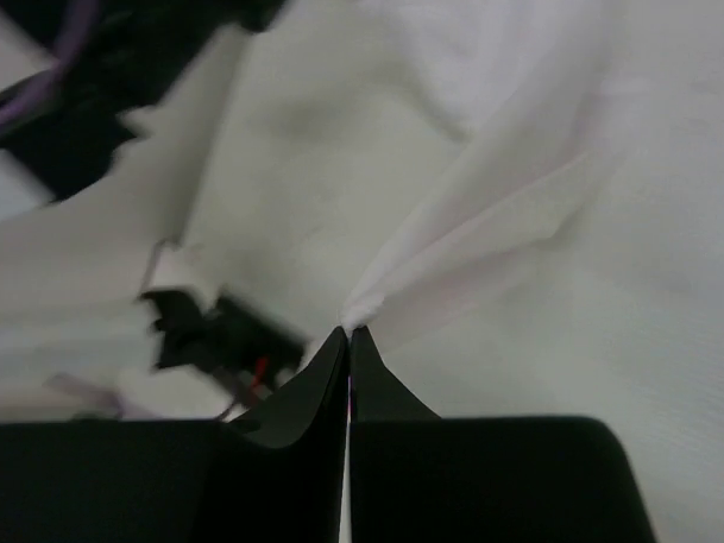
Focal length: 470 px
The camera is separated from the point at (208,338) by 50 centimeters.
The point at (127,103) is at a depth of 31 centimeters.
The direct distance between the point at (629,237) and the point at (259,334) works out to 41 centimeters.
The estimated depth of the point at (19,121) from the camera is 29 centimeters.
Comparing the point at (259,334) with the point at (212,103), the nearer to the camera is the point at (259,334).
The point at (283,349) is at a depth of 57 centimeters.
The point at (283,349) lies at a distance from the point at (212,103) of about 45 centimeters.
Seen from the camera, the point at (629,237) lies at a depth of 36 centimeters.
